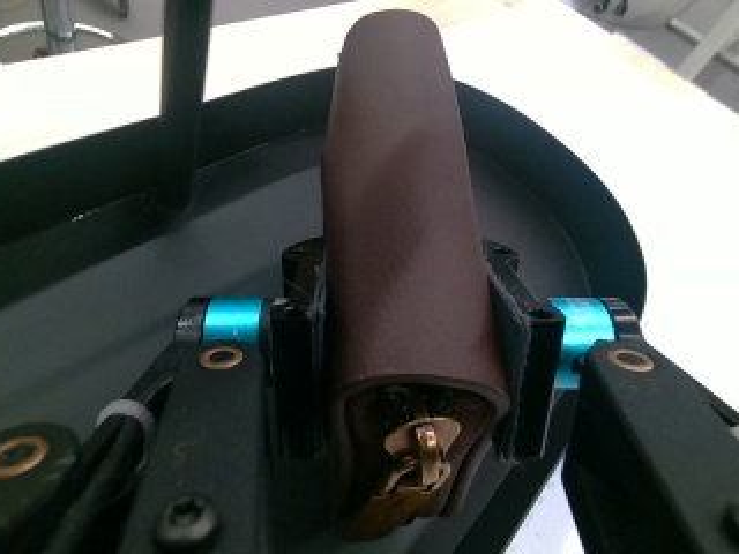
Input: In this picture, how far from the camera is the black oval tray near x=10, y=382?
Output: about 12.5cm
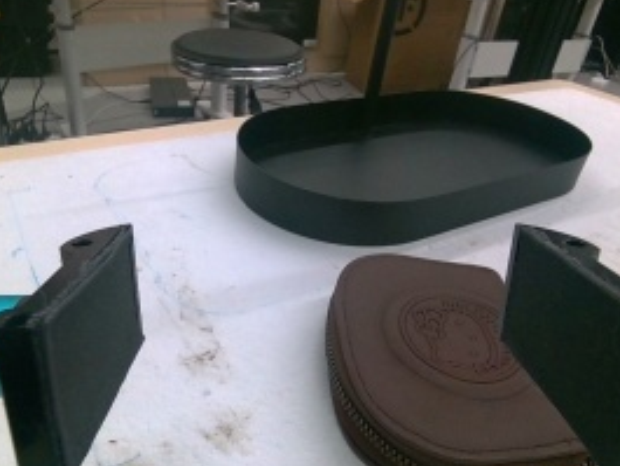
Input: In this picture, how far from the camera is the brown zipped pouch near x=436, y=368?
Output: about 18.6cm
